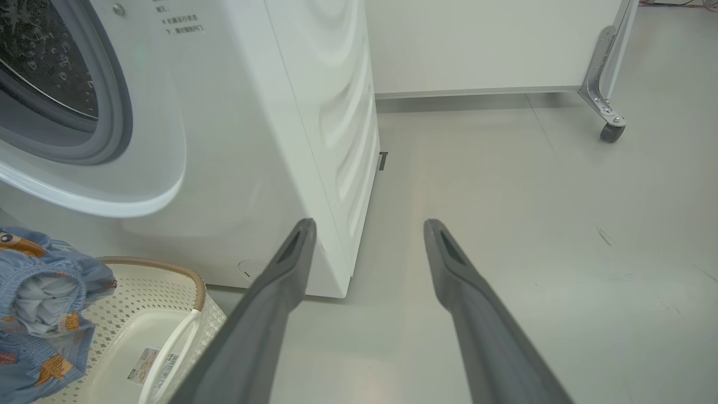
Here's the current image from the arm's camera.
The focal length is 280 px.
Going by depth from the camera, is pixel (134, 372) the nearer one relative to pixel (520, 197)? (yes/no)
Yes
please estimate depth for pixel (190, 21)
Answer in centimeters. Tell me briefly.
Looks like 18.4cm.
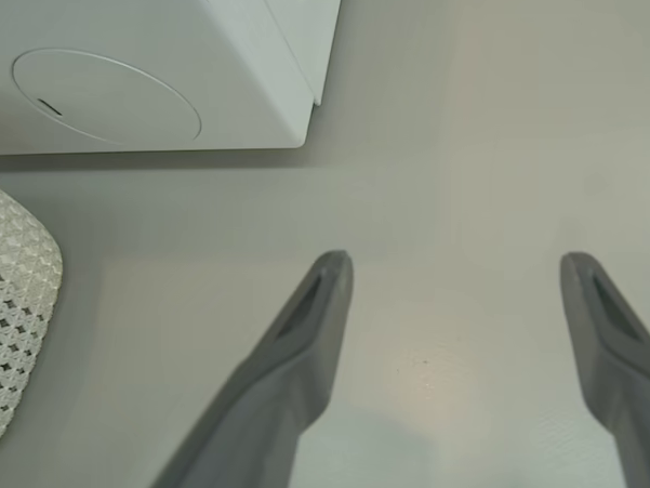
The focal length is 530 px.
Going by depth from the camera, is pixel (341, 186) the nearer one relative to pixel (539, 316)? (yes/no)
No
please estimate depth for pixel (61, 321)
Answer in centimeters. Tell me briefly.
Looks like 44.8cm.
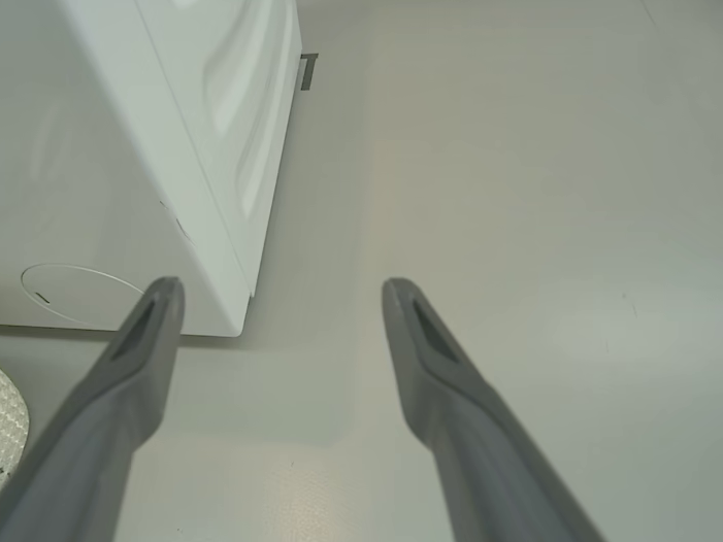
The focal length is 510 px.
Going by depth from the camera, is pixel (323, 288) the nearer one relative to pixel (400, 507)? (yes/no)
No
please estimate depth for pixel (260, 380)
Answer in centimeters. Tell me briefly.
Looks like 44.4cm.
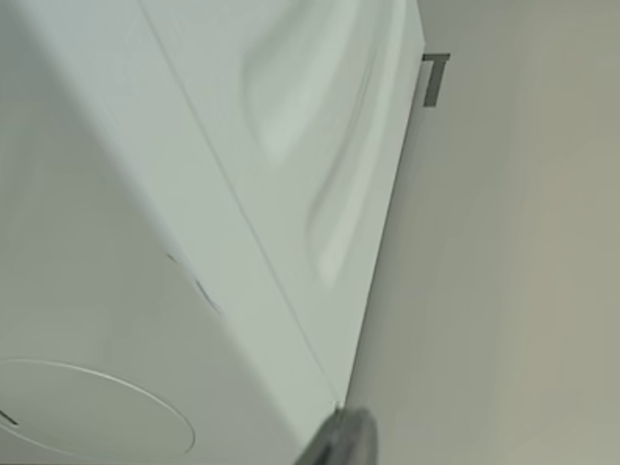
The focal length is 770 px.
Going by depth from the camera, is pixel (448, 319) the nearer one relative to pixel (72, 222)? (yes/no)
No
please estimate depth for pixel (35, 94)
Answer in centimeters. Tell me briefly.
Looks like 28.8cm.
